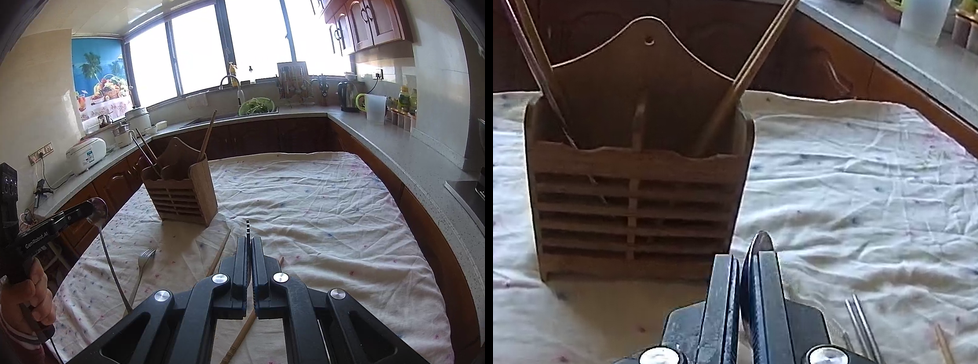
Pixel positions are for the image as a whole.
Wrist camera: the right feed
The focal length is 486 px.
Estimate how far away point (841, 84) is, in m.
1.139
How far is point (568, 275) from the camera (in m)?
0.343
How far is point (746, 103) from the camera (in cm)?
64.3
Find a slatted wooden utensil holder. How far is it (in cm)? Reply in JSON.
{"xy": [637, 198], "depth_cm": 31.7}
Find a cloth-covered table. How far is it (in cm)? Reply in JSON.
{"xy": [920, 194], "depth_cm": 54.5}
